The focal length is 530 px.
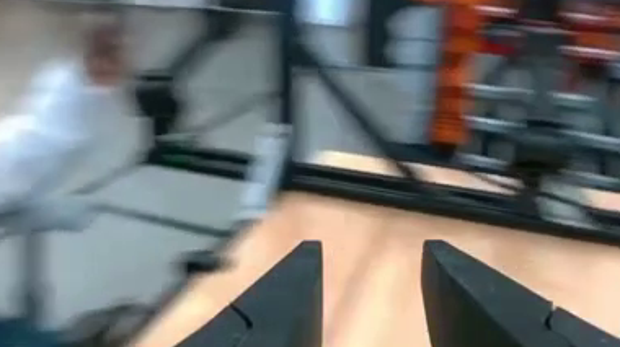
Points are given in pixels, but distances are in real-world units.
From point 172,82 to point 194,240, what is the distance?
0.295m

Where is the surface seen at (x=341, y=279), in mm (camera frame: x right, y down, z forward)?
(37, 124, 618)

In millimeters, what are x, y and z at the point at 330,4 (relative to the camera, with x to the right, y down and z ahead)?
(178, -1471, 4557)

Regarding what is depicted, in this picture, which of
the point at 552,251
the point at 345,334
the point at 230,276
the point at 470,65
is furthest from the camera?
the point at 470,65

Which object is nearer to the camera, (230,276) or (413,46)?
(230,276)

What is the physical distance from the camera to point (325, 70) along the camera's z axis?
2.480ft

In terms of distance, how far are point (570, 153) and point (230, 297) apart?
1.529 ft

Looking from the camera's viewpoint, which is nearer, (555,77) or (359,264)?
(359,264)

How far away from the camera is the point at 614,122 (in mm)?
2087

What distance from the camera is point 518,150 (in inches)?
27.45

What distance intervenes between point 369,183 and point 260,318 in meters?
0.762

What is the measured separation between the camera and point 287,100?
77.6 centimetres

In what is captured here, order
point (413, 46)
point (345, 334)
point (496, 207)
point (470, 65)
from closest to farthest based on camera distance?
point (345, 334) → point (496, 207) → point (470, 65) → point (413, 46)

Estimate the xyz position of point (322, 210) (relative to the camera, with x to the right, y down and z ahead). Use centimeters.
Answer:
(1.8, 5.5, 78.0)

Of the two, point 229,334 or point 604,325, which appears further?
point 604,325

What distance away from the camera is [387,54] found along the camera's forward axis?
14.251ft

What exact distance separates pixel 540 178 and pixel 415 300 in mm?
279

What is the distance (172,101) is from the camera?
0.879 m

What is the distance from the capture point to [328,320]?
553 mm

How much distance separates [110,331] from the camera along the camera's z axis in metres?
0.478

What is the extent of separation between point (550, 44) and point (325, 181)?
0.420m

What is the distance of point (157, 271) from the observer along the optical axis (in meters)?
0.641

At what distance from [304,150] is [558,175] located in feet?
1.220
